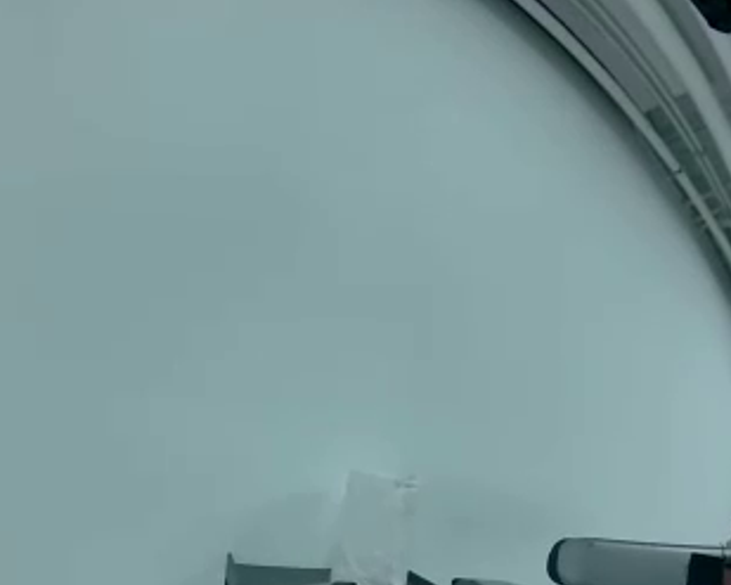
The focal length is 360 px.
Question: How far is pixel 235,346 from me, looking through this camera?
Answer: 0.34 m

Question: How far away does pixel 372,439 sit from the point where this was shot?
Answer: 0.36 m

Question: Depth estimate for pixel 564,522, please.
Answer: 0.44 m

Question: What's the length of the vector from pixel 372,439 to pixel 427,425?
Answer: 0.08 m

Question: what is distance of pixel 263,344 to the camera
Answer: 0.35 m

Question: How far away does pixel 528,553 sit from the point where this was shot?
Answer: 0.39 m

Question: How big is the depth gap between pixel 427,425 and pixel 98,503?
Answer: 0.17 m

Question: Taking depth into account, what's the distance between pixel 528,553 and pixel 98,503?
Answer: 0.54 m

